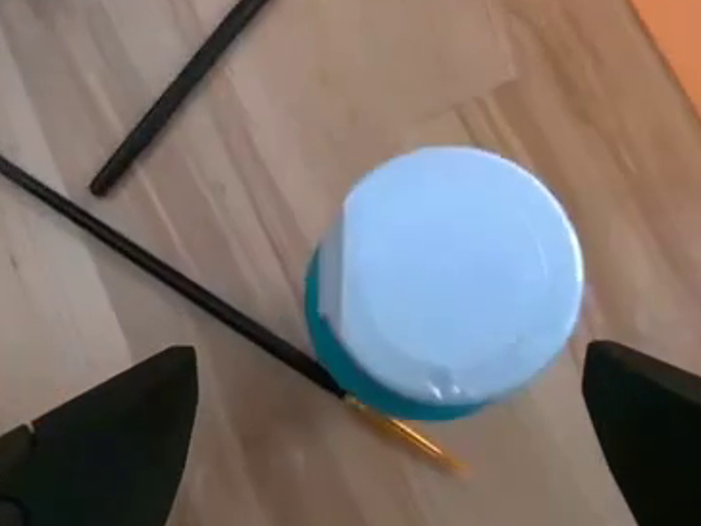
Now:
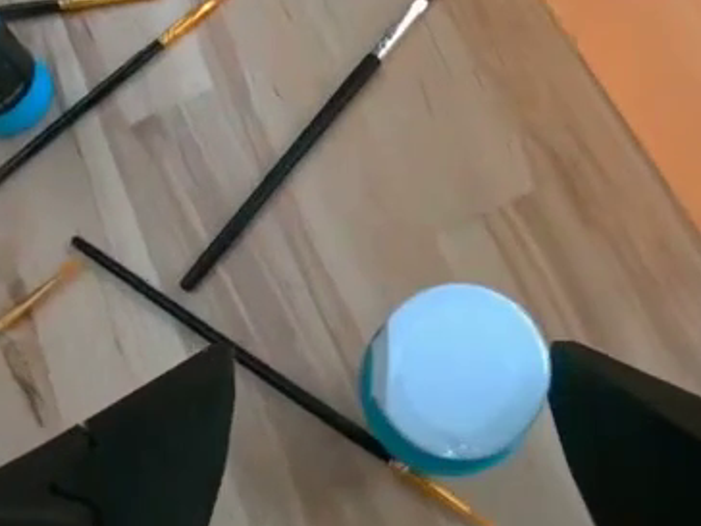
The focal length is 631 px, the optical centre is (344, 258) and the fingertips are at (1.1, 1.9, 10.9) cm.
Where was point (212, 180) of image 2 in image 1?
[128, 60]
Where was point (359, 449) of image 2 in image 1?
[306, 382]
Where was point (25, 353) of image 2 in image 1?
out of view
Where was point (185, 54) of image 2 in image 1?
out of view
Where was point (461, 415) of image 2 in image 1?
[452, 346]
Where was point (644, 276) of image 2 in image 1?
[642, 178]
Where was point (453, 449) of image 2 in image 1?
[442, 393]
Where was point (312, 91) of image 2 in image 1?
out of view
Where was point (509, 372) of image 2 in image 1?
[523, 282]
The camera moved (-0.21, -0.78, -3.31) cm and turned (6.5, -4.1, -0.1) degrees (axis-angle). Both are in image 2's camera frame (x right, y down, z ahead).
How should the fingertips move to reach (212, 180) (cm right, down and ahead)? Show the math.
Same point in image 1: (128, 60)
Lens distortion: small
Corrected for the turn = (128, 60) rotated by (-6.5, 4.1, 0.1) degrees = (183, 139)
Parallax in y = 139 − 180 = -41 px
Pixels from centre = 139 − 258 = -119 px
Depth = (focal length × move down − pixels from centre × move ahead) ÷ parallax = (631 × (-0.78) − (-119) × (-3.31)) ÷ (-41) = (-492.18 − 393.89) ÷ (-41) = -886.07 ÷ (-41) = 21.6 cm
Right of the camera = (x − centre x) × depth ÷ focal length = (212 − 344) × 21.6 ÷ 631 = -4.5 cm
Down from the camera = (y − centre y) × depth ÷ focal length = (180 − 258) × 21.6 ÷ 631 = -2.7 cm
Offset = (right, down, depth) − fingertips = (-4.5, -2.7, 21.6) − (1.1, 1.9, 10.9) = (-5.6, -4.6, 10.7) cm
Would the fingertips close on that exact spot? no
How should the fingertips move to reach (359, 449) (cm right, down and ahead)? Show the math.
Same point in image 1: (306, 382)
Lens distortion: small
Corrected for the turn = (306, 382) rotated by (-6.5, 4.1, 0.1) degrees = (351, 458)
Parallax in y = 458 − 449 = 9 px, too small to triangulate
Depth ≈ 18.5 cm
Right of the camera = (x − centre x) × depth ÷ focal length = (359 − 344) × 18.5 ÷ 631 = 0.4 cm
Down from the camera = (y − centre y) × depth ÷ focal length = (449 − 258) × 18.5 ÷ 631 = 5.6 cm
Offset = (right, down, depth) − fingertips = (0.4, 5.6, 18.5) − (1.1, 1.9, 10.9) = (-0.7, 3.7, 7.6) cm
Would the fingertips close on that exact spot? no
